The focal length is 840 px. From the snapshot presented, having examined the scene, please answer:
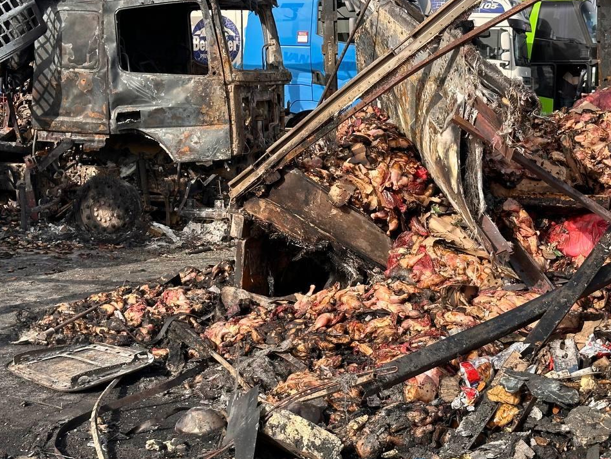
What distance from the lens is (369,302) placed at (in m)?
5.68

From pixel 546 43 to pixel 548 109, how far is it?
2141 millimetres

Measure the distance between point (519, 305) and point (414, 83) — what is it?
5.90 feet

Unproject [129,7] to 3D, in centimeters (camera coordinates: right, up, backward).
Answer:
(-188, 237, -891)

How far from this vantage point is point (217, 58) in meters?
8.71

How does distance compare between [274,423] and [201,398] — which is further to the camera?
[201,398]

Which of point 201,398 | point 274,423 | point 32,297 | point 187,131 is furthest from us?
point 187,131

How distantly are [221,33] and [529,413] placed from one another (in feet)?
18.7

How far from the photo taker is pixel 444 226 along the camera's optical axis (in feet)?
19.5

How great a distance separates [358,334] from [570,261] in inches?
64.1

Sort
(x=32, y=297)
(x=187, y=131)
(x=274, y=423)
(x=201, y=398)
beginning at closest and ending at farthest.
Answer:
(x=274, y=423)
(x=201, y=398)
(x=32, y=297)
(x=187, y=131)

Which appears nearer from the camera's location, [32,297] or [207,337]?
[207,337]

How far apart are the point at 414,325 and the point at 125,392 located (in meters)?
1.88

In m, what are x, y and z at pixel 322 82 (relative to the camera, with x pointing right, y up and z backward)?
(0.26, 2.33, -13.26)

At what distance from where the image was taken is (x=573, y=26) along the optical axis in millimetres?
18217

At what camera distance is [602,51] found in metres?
11.4

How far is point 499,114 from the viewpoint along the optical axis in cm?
501

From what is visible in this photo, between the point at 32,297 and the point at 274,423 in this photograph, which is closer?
the point at 274,423

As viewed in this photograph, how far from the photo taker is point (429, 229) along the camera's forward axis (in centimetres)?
601

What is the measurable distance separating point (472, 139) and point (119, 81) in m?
4.95

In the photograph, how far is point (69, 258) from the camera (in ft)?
29.5

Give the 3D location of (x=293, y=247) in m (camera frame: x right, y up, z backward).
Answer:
(-0.10, -0.15, -6.76)

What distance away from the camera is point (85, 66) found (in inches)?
360
